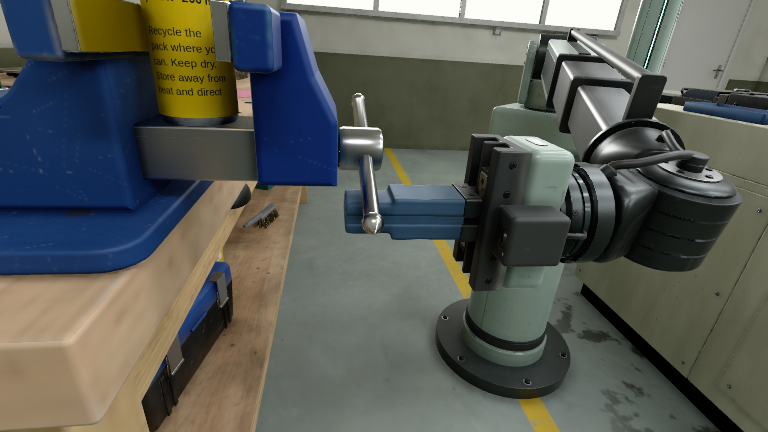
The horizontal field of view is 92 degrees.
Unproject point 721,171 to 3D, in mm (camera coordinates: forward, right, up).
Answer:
(1113, 998, 132)

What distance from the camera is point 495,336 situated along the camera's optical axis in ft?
4.123

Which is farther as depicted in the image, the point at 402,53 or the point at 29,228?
the point at 402,53

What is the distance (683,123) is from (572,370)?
909mm

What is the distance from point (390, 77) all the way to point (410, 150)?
78.7 centimetres

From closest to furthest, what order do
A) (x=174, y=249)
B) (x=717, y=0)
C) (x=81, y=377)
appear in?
(x=81, y=377)
(x=174, y=249)
(x=717, y=0)

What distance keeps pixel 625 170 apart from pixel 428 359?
1.203 metres

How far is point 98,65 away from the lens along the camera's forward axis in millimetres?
188

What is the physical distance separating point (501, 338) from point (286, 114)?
1221 millimetres

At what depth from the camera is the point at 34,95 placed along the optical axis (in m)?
0.189

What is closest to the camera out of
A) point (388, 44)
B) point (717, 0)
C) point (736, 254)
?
point (736, 254)

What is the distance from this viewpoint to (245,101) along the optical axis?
0.747 m

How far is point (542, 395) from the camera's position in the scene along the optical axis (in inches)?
47.72

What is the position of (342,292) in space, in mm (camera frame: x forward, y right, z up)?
(1665, -184, -338)

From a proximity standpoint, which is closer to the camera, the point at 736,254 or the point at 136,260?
the point at 136,260

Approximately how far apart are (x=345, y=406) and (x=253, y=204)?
1112 mm

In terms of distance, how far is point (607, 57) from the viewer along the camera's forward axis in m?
0.487

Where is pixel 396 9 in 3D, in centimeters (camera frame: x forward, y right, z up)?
(362.1, 12.0, 198.7)

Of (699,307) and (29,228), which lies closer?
(29,228)

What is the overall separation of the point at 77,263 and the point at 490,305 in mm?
1196

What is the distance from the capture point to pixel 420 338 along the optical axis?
1.428 meters

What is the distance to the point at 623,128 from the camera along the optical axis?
34.1 cm

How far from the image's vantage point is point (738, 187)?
106.6cm
